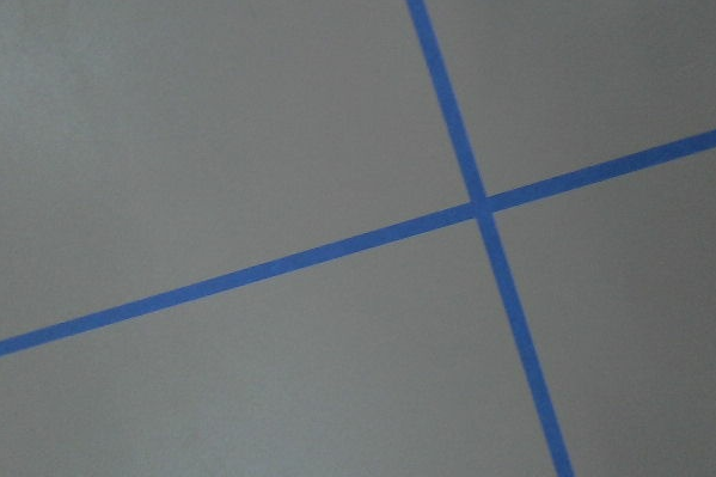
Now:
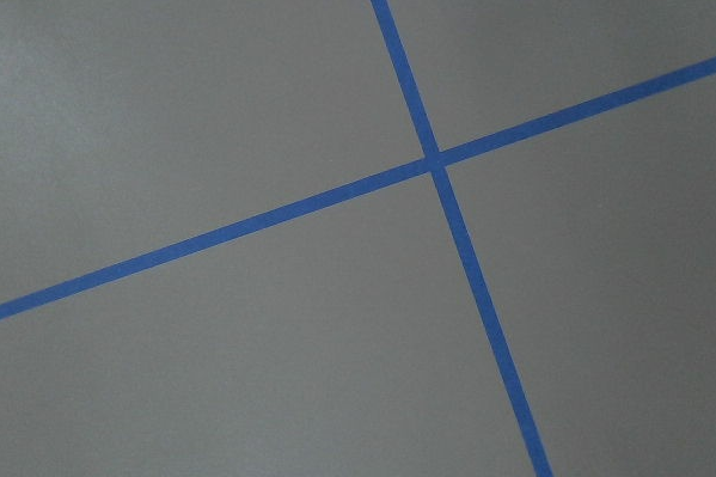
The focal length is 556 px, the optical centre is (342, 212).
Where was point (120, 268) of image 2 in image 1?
[140, 306]
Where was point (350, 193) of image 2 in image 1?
[387, 237]
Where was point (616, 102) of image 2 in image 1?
[688, 148]
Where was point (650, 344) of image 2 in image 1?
[701, 410]
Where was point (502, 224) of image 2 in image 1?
[551, 277]
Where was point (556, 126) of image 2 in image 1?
[619, 173]
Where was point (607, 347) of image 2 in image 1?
[655, 410]
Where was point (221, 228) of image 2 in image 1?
[247, 269]
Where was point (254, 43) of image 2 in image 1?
[283, 67]
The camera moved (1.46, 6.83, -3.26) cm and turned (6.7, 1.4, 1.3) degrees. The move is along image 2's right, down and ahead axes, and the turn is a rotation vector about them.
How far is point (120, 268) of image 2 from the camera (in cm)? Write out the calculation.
In image 1: (140, 306)
Lens distortion: small
Corrected for the turn = (140, 306) rotated by (-6.7, -1.4, -1.3) degrees = (122, 381)
Shift in y = 381 − 268 = 113 px
Pixels from centre = 381 − 212 = 169 px
Depth = (focal length × move down − pixels from centre × move ahead) / shift = (556 × 6.83 − 169 × (-3.26)) / 113 = (3797.48 − (-550.94)) / 113 = 4348.42 / 113 = 38.5 cm
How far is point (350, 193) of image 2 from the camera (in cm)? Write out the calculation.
In image 1: (387, 237)
Lens distortion: small
Corrected for the turn = (387, 237) rotated by (-6.7, -1.4, -1.3) degrees = (375, 302)
Shift in y = 302 − 193 = 109 px
Pixels from centre = 302 − 212 = 90 px
Depth = (focal length × move down − pixels from centre × move ahead) / shift = (556 × 6.83 − 90 × (-3.26)) / 109 = (3797.48 − (-293.4)) / 109 = 4090.88 / 109 = 37.5 cm
